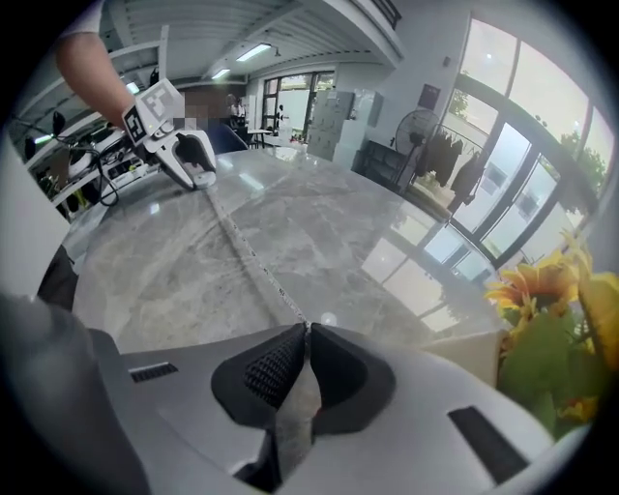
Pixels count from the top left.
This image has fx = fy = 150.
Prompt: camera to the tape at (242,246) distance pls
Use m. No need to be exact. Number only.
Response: 0.17

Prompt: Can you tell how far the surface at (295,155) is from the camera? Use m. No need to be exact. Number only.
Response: 0.46

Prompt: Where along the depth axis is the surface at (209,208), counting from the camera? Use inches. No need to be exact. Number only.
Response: 8

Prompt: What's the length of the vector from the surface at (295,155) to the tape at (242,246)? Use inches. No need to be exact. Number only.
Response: 18

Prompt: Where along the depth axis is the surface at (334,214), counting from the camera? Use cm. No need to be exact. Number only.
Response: 24

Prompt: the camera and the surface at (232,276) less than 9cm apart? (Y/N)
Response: N

